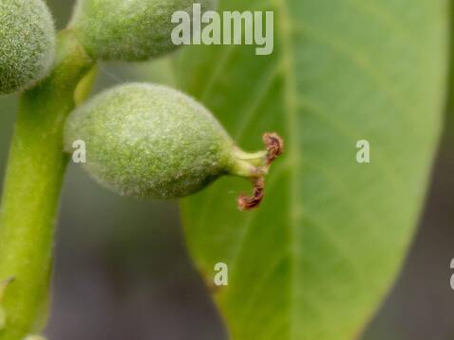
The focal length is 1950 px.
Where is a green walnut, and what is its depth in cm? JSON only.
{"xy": [162, 144], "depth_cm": 20.7}
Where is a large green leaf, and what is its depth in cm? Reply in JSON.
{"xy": [315, 59], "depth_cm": 26.3}
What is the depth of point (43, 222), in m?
0.22
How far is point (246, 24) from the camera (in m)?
0.26
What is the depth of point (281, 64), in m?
0.26
